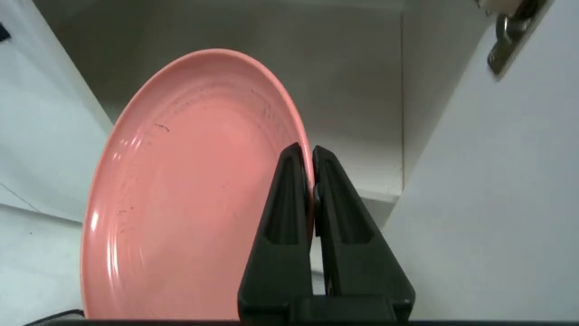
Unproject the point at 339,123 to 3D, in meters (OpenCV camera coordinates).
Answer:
(0.072, -0.056, 0.408)

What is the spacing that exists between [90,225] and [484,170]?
0.24 m

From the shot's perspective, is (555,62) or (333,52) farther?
(333,52)

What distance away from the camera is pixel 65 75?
29.1cm

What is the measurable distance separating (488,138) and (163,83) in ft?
0.61

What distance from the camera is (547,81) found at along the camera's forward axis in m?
0.13

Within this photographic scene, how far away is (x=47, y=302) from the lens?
2.177 feet

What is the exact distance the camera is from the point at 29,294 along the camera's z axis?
2.223 feet

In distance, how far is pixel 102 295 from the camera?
16.8 cm

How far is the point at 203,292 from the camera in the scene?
149 mm

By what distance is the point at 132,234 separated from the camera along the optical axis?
177 mm

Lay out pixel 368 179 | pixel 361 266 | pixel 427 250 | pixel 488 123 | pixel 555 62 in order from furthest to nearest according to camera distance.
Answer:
pixel 368 179
pixel 427 250
pixel 488 123
pixel 555 62
pixel 361 266

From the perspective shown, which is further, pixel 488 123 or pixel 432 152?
pixel 432 152

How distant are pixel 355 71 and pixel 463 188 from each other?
0.33 metres

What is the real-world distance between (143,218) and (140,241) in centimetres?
1.3

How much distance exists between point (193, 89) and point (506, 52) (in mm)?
167

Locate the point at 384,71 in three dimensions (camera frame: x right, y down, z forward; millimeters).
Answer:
(157, -149, 477)

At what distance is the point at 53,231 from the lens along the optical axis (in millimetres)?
775

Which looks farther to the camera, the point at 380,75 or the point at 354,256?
the point at 380,75

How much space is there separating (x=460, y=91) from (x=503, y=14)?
0.217 feet

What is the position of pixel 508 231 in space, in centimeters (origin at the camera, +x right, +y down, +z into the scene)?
(11.0, 3.3, 14.5)

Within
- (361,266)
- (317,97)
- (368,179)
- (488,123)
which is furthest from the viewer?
(317,97)

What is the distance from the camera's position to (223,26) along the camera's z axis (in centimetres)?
58.6
